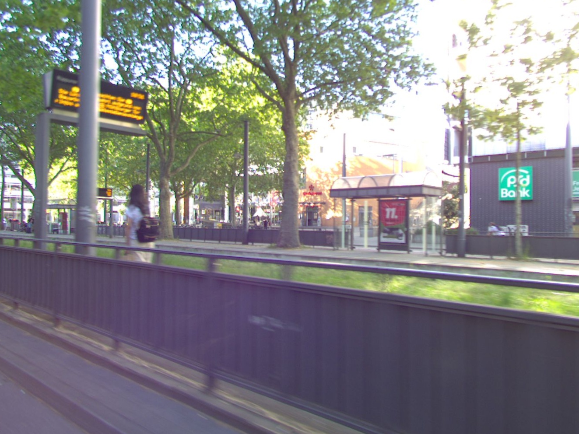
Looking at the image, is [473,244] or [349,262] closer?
[349,262]

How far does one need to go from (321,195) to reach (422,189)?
52.3 m

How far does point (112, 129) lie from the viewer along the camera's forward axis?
46055 millimetres

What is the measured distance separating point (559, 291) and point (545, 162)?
96.0 ft

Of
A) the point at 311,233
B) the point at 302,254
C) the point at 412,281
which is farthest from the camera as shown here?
the point at 311,233

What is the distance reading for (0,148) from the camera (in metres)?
43.3

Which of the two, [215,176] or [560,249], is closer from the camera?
[560,249]

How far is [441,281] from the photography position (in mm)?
11293

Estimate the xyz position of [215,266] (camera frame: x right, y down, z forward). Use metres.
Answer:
(-2.21, 1.45, 13.09)

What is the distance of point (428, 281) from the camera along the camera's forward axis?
1056 cm

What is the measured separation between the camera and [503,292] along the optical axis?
9.09 m

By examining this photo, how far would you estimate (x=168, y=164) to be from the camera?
26.2 m

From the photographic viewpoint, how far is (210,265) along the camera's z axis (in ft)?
45.9

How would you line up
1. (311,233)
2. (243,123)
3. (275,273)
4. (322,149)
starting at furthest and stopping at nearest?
(322,149) → (243,123) → (311,233) → (275,273)

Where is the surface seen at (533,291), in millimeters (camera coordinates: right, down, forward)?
(5096, 1505, 9132)

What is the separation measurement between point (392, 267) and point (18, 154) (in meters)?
42.2

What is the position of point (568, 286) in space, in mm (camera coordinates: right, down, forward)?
(6262, 1518, 9819)

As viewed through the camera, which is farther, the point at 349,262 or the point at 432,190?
the point at 432,190

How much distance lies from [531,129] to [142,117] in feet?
39.8

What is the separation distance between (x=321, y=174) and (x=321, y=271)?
55886mm

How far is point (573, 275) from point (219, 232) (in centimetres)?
1912

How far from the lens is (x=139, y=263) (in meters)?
6.18

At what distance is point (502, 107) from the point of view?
1607 cm
